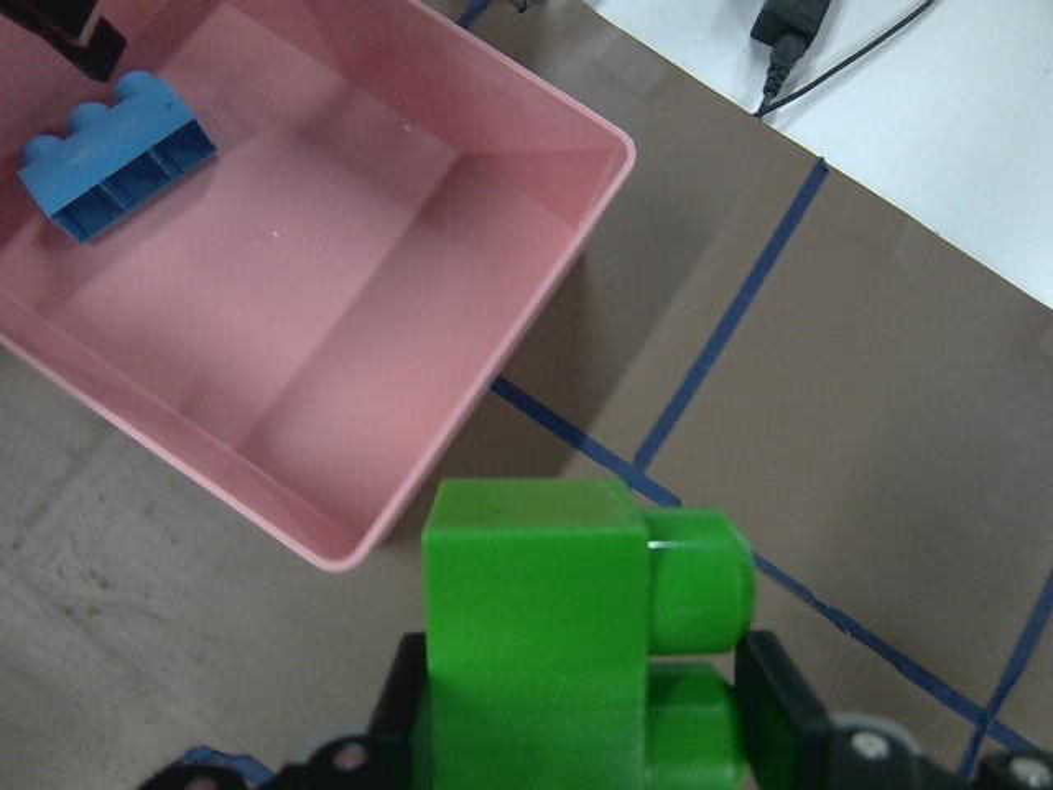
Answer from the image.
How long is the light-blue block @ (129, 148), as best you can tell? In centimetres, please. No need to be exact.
10 cm
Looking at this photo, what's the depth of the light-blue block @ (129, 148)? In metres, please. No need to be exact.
0.42 m
